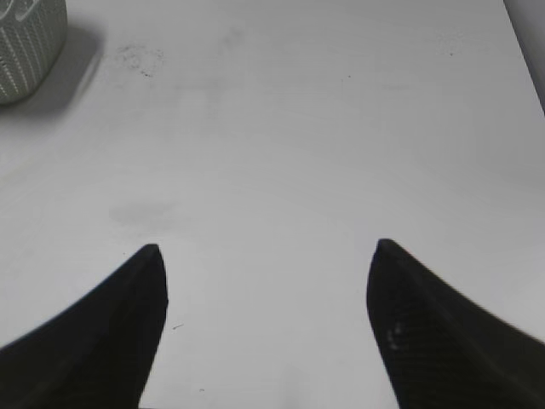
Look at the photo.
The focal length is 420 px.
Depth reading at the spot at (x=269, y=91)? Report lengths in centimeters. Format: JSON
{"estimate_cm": 42.2}

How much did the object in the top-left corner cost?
Can't tell from the photo

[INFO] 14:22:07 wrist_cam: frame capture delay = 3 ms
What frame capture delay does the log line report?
3 ms

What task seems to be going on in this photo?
Can't tell; no clear task is visible

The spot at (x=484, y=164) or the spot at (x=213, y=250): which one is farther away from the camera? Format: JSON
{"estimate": "spot at (x=484, y=164)"}

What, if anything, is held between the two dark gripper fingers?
Nothing

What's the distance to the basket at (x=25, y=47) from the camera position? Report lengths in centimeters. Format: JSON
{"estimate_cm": 36.9}

